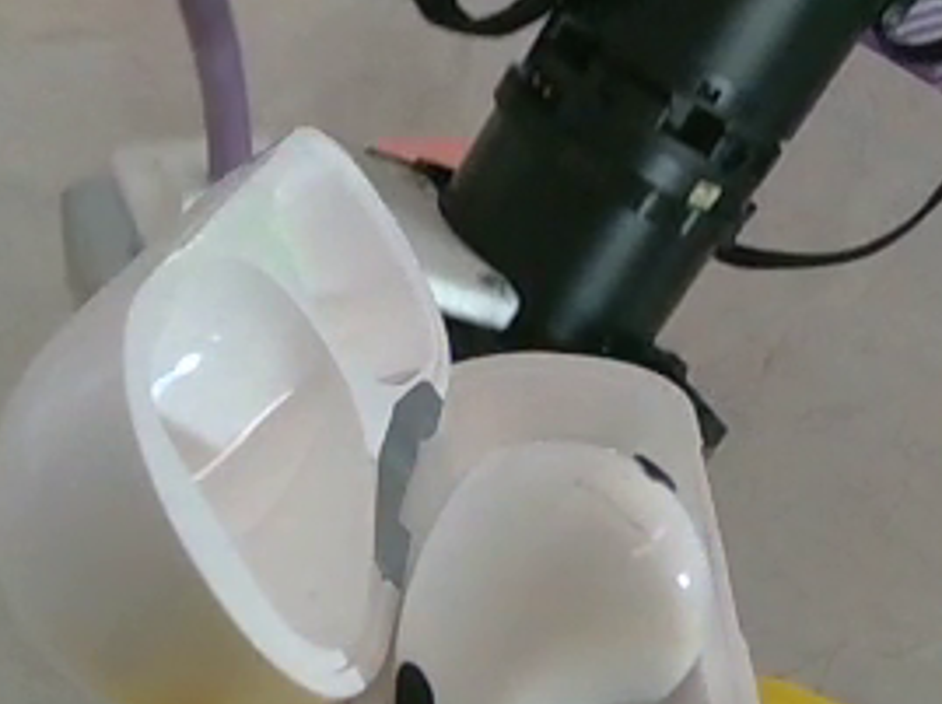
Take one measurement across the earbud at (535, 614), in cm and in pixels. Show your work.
True span ≈ 1.4 cm
Endpoints: (408, 593), (701, 642)
Span in pixels = sqrt((701 - 408)^2 + (642 - 593)^2) = 297 px
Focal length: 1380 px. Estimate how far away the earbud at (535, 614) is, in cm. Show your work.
Depth = focal length * true span / span in pixels = 1380 * 1.4 / 297 = 6.5 cm
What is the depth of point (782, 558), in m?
0.415
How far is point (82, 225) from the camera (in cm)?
25.3
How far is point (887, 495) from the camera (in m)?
0.456
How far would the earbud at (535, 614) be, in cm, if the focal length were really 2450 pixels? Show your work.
Depth = focal length * true span / span in pixels = 2450 * 1.4 / 297 = 11.5 cm
